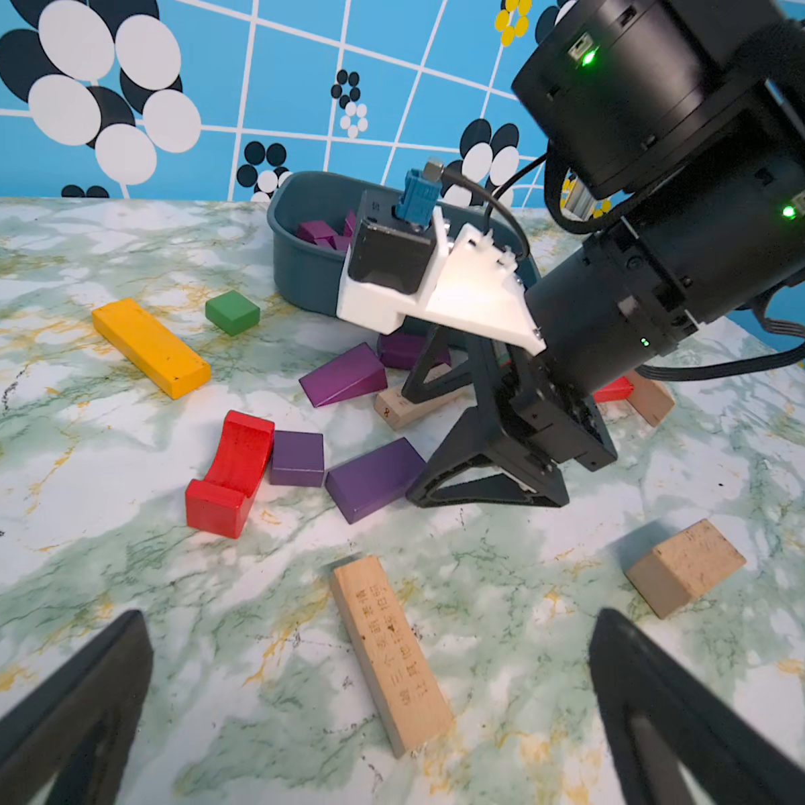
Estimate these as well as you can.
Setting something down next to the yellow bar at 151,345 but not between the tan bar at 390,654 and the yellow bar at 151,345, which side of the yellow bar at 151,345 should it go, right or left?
Left.

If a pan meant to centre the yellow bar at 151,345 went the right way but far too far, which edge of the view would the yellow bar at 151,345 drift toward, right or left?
Right.

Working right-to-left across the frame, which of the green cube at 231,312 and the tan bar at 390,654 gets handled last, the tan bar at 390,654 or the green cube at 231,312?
The green cube.

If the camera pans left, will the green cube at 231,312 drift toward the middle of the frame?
Yes.

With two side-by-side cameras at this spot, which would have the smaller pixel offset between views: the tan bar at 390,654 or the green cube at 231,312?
The green cube.

